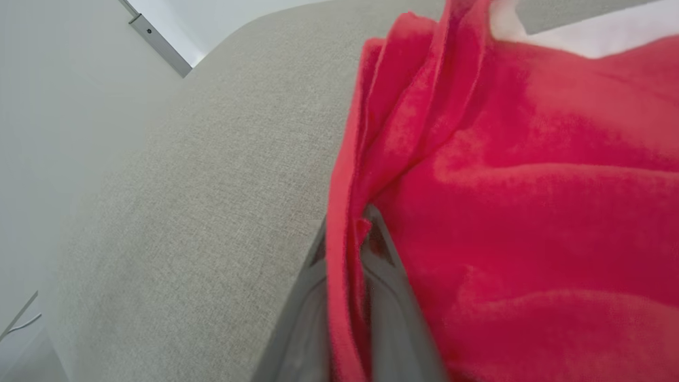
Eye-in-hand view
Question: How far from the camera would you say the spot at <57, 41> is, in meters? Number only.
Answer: 0.92

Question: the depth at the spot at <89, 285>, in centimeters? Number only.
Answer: 31

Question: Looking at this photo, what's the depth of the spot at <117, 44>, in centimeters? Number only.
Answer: 101

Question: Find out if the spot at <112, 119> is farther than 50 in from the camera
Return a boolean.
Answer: false

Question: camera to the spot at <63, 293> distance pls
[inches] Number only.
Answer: 13

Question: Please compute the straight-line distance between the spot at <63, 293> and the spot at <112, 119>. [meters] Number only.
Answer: 0.86

